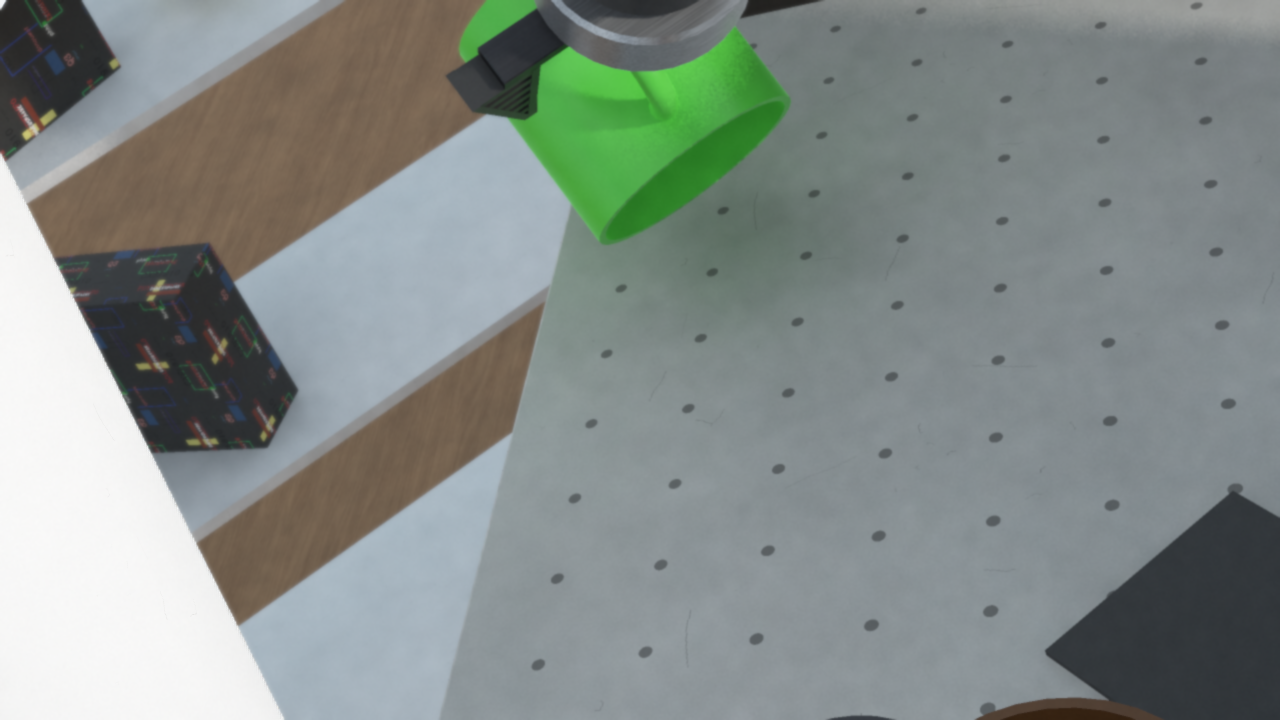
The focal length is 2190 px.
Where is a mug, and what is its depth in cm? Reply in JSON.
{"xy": [639, 125], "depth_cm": 77.8}
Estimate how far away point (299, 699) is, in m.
1.82
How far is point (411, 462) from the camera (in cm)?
202.2
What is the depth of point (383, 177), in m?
2.41
